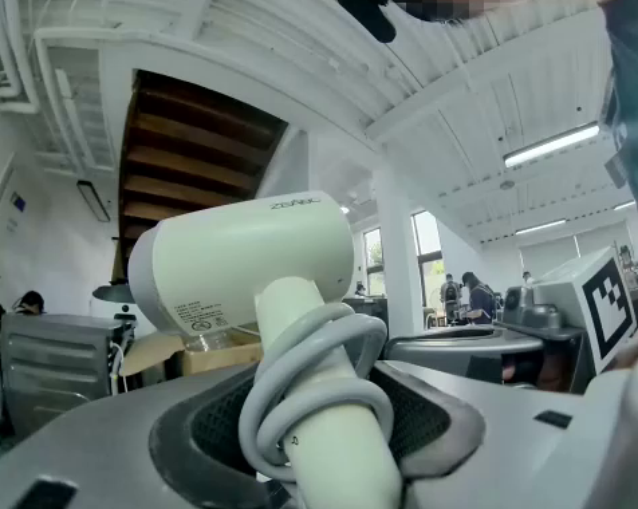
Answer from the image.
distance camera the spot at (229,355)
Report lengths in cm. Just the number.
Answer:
64
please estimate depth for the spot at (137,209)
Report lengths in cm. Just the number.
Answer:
151
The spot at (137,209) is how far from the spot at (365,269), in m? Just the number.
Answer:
4.33
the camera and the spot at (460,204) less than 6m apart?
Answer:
Yes
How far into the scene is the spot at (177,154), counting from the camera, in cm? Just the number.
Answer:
143
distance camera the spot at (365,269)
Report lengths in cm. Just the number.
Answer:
472
